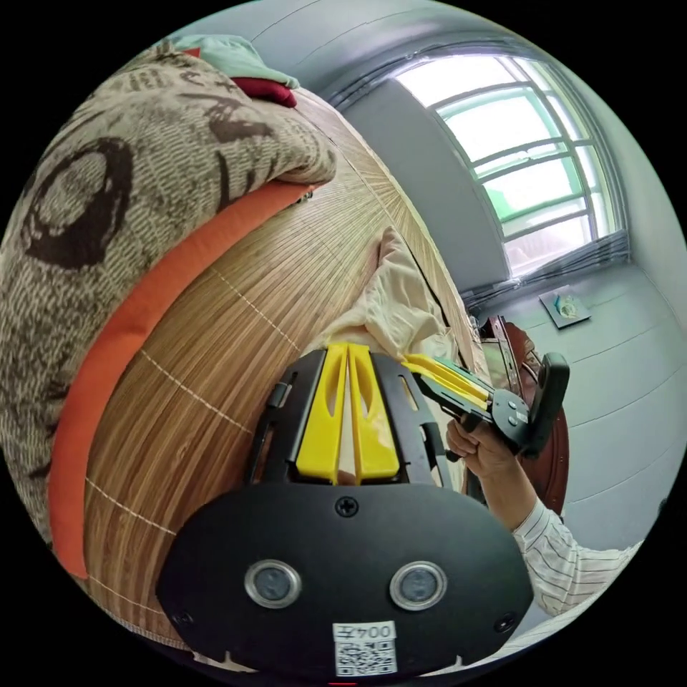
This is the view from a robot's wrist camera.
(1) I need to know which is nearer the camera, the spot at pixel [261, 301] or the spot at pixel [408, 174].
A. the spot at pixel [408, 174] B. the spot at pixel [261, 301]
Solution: B.
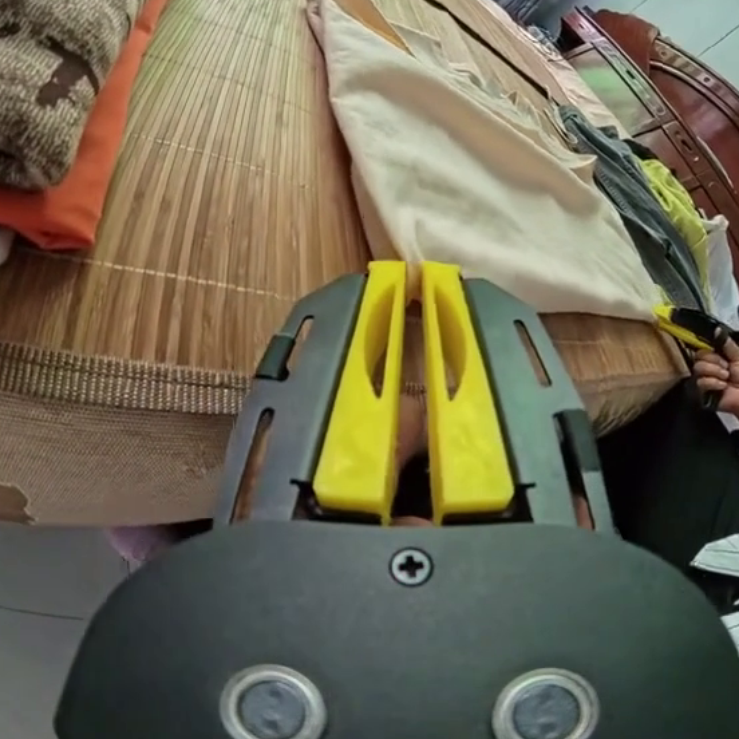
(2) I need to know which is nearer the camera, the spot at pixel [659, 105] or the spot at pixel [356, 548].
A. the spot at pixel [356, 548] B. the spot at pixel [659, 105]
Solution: A.
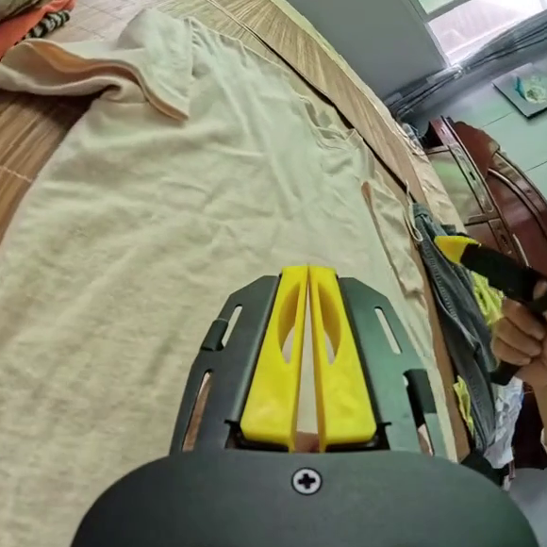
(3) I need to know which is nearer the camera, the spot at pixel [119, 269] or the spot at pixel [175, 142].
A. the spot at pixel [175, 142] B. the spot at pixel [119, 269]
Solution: B.
